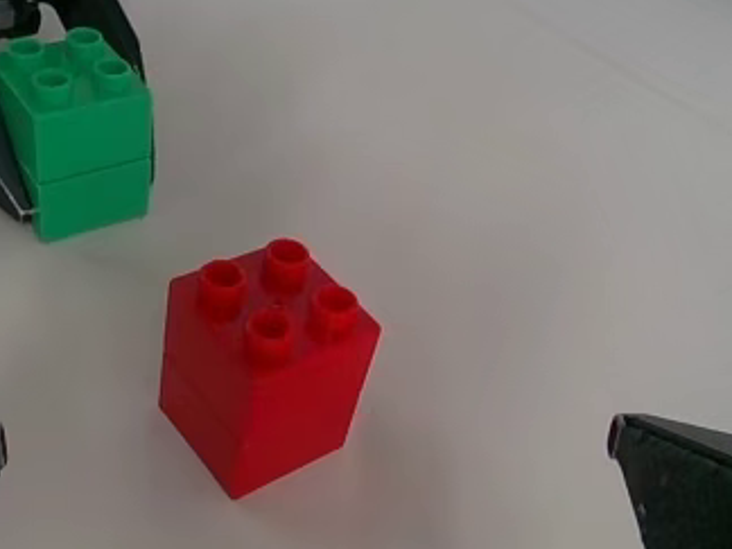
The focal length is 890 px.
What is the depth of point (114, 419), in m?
0.197
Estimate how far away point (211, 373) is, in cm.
17.7
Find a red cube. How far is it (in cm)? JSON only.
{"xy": [272, 342], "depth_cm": 16.4}
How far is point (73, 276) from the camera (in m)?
0.227
